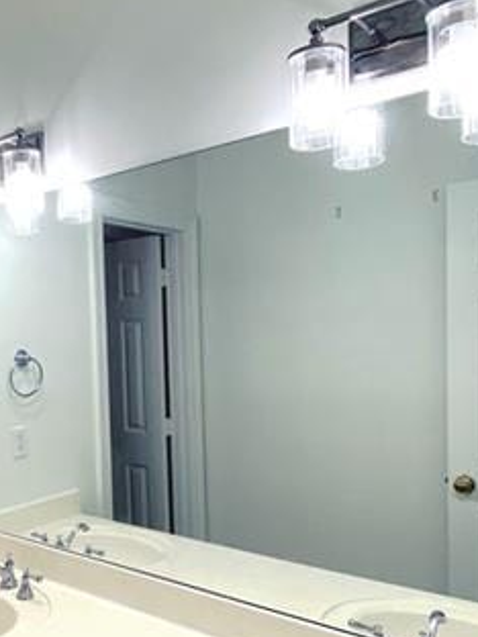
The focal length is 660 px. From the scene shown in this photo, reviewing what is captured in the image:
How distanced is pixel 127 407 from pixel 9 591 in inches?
24.3

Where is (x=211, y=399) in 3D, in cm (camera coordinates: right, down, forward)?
(-8, 20, 161)

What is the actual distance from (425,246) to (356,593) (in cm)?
72

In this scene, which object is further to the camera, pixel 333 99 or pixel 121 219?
pixel 121 219

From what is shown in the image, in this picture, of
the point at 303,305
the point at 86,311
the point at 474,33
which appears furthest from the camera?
the point at 86,311

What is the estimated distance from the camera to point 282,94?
1500 millimetres

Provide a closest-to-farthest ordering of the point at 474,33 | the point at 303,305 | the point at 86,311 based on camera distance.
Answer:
1. the point at 474,33
2. the point at 303,305
3. the point at 86,311

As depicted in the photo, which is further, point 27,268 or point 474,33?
point 27,268

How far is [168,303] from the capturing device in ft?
5.49

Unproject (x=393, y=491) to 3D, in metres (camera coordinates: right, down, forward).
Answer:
(0.31, 0.37, 1.42)

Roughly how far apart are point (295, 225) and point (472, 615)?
854 millimetres

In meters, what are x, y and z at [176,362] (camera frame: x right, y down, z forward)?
(-0.17, 0.12, 1.66)

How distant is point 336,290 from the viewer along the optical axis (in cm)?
146

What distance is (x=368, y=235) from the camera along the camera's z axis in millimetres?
1439

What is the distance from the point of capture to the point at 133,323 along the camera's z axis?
5.66 feet

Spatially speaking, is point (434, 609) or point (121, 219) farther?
point (121, 219)

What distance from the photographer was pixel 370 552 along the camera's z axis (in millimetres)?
1420

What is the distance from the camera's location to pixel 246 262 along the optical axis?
1.56 metres

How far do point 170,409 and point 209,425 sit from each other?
0.40ft

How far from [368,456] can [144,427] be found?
58 centimetres

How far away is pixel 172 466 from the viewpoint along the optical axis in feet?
5.47

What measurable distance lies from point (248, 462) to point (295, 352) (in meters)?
0.29

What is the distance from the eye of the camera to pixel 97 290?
180 centimetres
